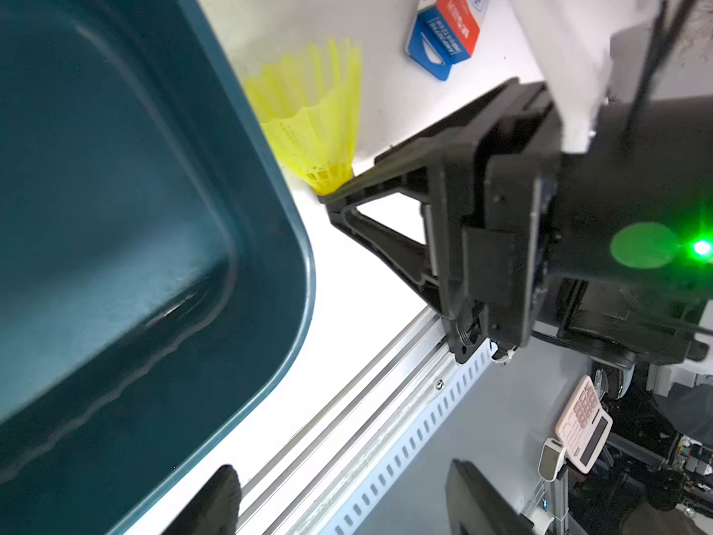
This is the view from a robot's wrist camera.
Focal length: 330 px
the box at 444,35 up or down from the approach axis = Up.
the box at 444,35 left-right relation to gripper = Right.
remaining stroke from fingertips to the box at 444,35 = 0.203m.
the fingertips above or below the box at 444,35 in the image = Below.
